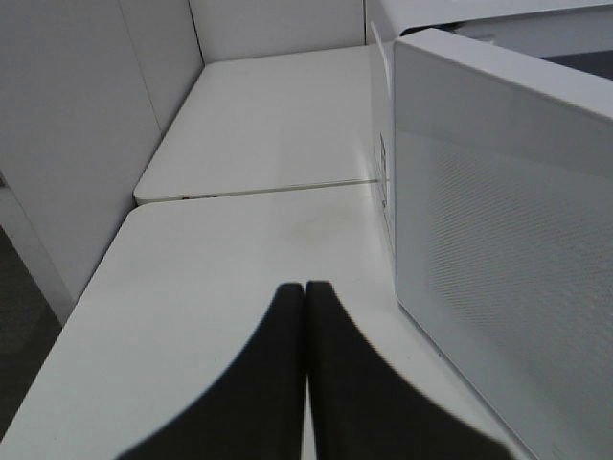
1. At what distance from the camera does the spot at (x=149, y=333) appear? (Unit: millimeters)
About 465 millimeters.
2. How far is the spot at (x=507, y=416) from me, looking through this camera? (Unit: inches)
About 13.4 inches.
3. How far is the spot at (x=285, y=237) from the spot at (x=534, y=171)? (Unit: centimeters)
About 35.7 centimeters.
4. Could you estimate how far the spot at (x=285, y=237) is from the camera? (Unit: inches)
About 22.2 inches.
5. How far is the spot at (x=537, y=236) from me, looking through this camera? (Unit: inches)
About 10.0 inches.
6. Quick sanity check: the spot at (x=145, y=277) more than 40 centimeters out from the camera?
Yes.
